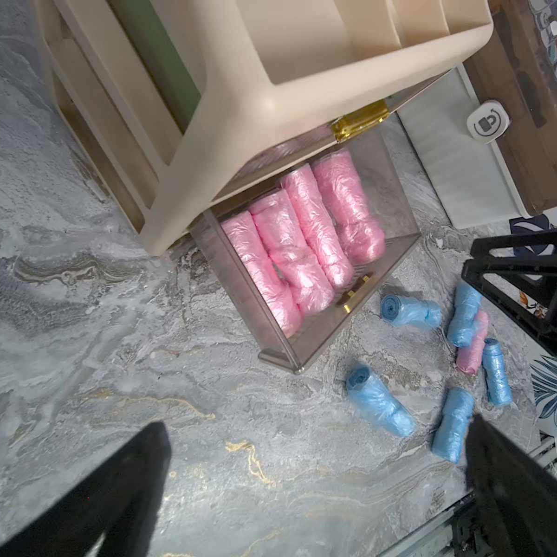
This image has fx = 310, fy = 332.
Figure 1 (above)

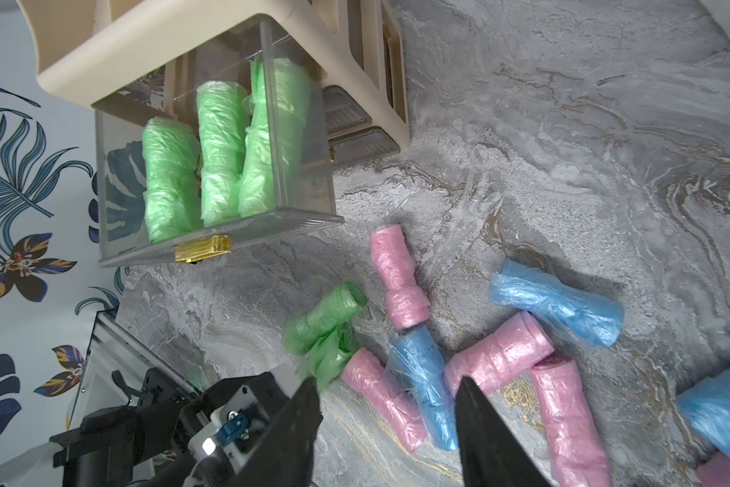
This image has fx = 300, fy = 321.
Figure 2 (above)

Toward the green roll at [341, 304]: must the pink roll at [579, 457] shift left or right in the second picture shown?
Left

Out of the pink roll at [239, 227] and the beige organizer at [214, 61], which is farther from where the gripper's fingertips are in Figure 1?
The pink roll

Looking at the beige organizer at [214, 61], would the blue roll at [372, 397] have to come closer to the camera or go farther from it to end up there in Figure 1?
Closer

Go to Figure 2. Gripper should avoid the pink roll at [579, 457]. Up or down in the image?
Up

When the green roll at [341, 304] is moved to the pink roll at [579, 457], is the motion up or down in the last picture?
Down

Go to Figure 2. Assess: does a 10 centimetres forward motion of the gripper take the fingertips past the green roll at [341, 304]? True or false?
False

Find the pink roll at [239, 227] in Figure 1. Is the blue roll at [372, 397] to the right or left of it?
Right

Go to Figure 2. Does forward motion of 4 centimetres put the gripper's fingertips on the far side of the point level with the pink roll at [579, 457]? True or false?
False

